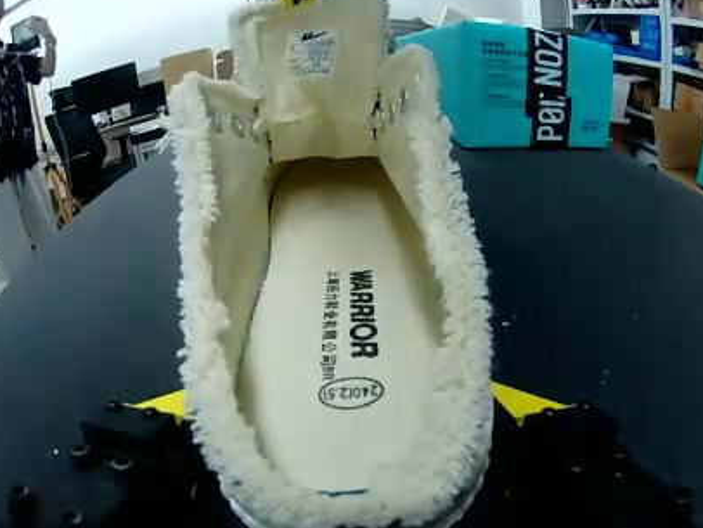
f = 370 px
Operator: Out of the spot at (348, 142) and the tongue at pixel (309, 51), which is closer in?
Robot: The tongue at pixel (309, 51)
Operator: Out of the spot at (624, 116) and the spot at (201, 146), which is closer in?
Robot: The spot at (201, 146)
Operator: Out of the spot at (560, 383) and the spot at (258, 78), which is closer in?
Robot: The spot at (560, 383)
